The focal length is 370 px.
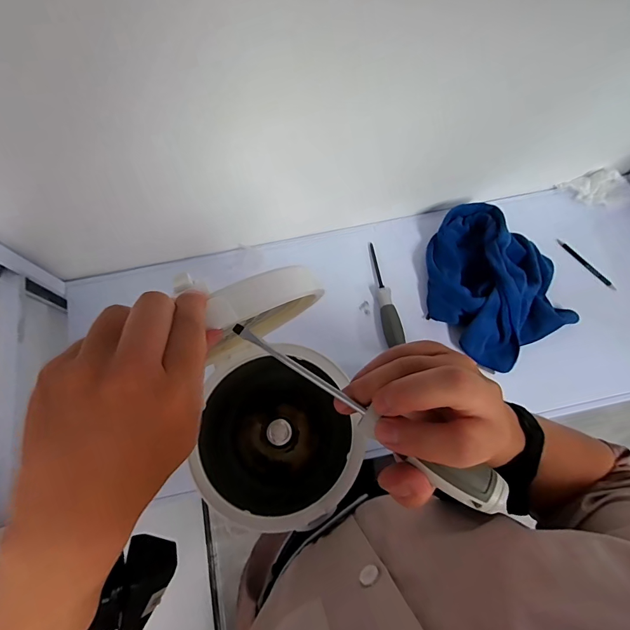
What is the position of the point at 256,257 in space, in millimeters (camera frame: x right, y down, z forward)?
(-106, -105, 683)

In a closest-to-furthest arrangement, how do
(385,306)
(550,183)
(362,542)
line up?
(362,542), (385,306), (550,183)

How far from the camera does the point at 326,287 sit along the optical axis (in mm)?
684

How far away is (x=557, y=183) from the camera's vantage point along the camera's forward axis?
73.8 cm

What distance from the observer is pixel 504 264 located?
23.71 inches

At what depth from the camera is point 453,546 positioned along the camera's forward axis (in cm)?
27.8

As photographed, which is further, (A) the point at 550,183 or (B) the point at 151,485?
(A) the point at 550,183

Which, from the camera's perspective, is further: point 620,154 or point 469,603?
point 620,154

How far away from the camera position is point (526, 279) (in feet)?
2.034

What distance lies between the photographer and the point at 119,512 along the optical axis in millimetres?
195

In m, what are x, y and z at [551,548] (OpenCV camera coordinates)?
(0.160, 0.158, 0.253)

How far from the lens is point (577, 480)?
34.7 cm

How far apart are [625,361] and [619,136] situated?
17.86 inches

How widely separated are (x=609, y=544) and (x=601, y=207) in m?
0.692

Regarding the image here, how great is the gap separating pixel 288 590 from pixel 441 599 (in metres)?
0.143

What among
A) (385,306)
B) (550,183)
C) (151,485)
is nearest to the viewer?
(151,485)

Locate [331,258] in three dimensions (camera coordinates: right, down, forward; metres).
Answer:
(0.031, -0.105, 0.692)

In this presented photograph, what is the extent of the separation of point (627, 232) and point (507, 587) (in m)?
0.754

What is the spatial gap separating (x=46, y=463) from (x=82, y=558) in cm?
5.3

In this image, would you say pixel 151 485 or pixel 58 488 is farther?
pixel 151 485

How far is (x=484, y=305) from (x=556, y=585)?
0.436 metres

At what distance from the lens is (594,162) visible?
0.721m

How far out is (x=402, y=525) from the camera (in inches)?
12.51
